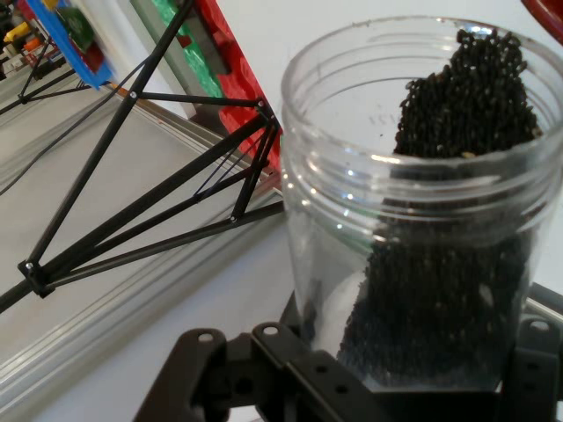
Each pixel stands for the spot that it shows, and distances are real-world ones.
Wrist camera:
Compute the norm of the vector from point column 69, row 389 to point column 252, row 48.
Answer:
approximately 27.8 inches
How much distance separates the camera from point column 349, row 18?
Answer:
approximately 16.6 inches
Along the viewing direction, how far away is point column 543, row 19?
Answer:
approximately 8.0 inches
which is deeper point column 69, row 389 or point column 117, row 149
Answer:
point column 117, row 149
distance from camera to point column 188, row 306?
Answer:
approximately 39.0 inches
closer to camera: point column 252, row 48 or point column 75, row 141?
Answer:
point column 252, row 48
